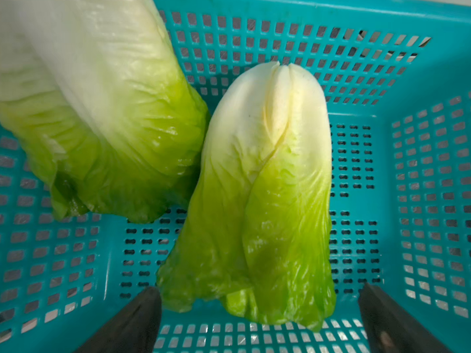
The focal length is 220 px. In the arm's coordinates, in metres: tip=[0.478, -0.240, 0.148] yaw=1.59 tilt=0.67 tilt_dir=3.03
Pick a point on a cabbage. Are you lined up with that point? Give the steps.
Cabbage: at (62, 50)
Spot straight below the gripper: (253, 285)
Error right in the image ~ -0.082 m
Error up in the image ~ 0.098 m
Image right, in the arm's axes = (cos(yaw), sin(yaw)) = (cos(1.59), sin(1.59)) = (-0.019, 1.000)
Image up, in the arm's axes = (-sin(yaw), cos(yaw)) = (-1.000, -0.019)
Move = error right * image right + error up * image up = -0.082 * (-0.019, 1.000) + 0.098 * (-1.000, -0.019) = (-0.096, -0.084) m
Goal = tip + move = (0.478, -0.240) + (-0.096, -0.084) = (0.382, -0.324) m
Length of the move = sqrt((-0.096)**2 + (-0.084)**2) = 0.128 m
Lined up (within 0.02 m)? 0.128 >= 0.02, so no
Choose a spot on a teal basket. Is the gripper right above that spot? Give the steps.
Teal basket: at (443, 232)
Spot straight below the gripper: (253, 285)
Error right in the image ~ 0.166 m
Error up in the image ~ 0.021 m
Image right, in the arm's axes = (cos(yaw), sin(yaw)) = (cos(1.59), sin(1.59)) = (-0.019, 1.000)
Image up, in the arm's axes = (-sin(yaw), cos(yaw)) = (-1.000, -0.019)
Move = error right * image right + error up * image up = 0.166 * (-0.019, 1.000) + 0.021 * (-1.000, -0.019) = (-0.024, 0.166) m
Goal = tip + move = (0.478, -0.240) + (-0.024, 0.166) = (0.454, -0.074) m
Length of the move = sqrt((-0.024)**2 + 0.166**2) = 0.168 m
Lined up (within 0.02 m)? 0.168 >= 0.02, so no
